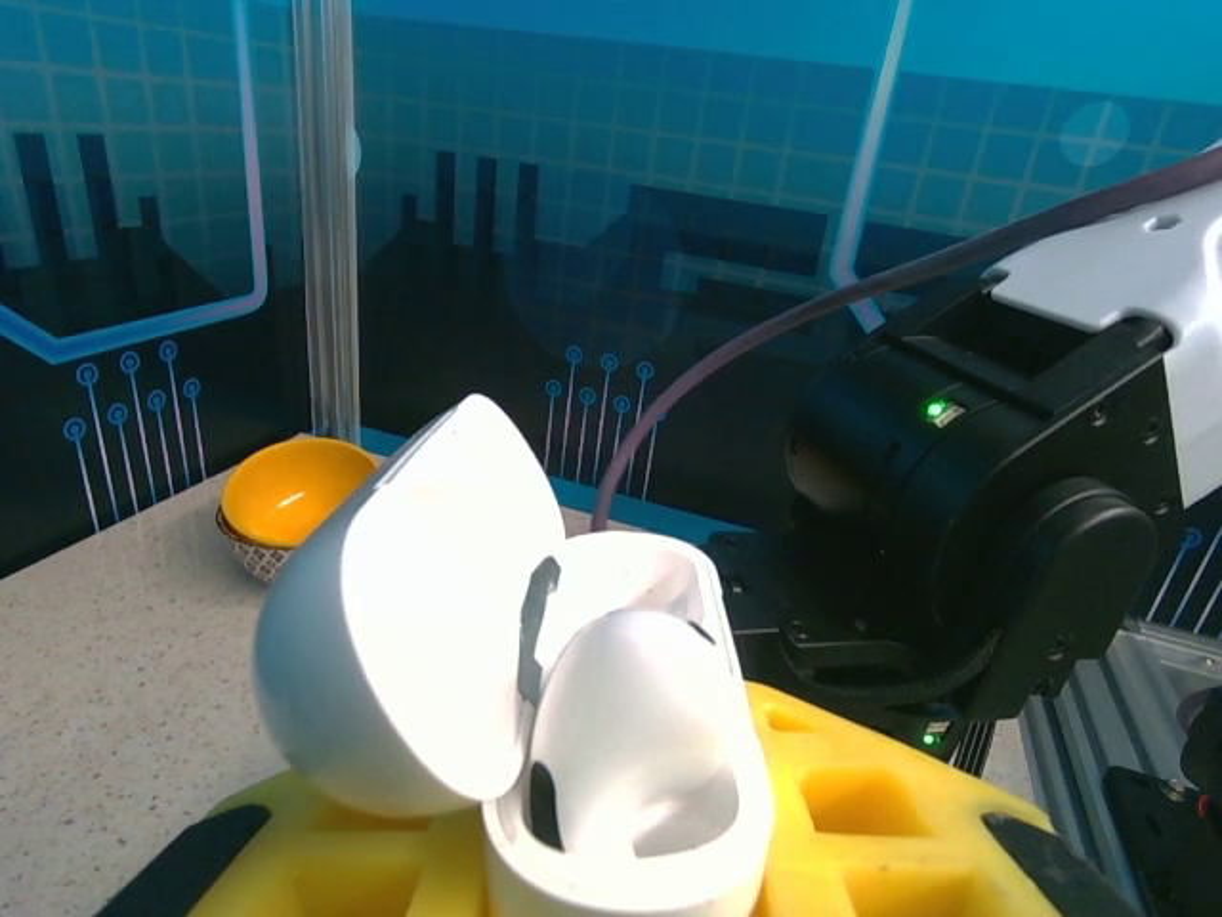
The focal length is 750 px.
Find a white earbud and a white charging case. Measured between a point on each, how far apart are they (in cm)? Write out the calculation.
White earbud: at (638, 705), depth ≈ 6.2 cm
White charging case: at (388, 635), depth ≈ 5.7 cm
Gap in the image plane ≈ 2.1 cm
Depth gap = 6.2 − 5.7 = 0.5 cm
Total distance = √(gap in the image plane² + depth gap²) = √(2.1² + 0.5²) = 2.2 cm
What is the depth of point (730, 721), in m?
0.063
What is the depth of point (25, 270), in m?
0.506
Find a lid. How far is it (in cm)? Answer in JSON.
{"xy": [455, 526], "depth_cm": 7.0}
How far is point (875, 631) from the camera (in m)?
0.172
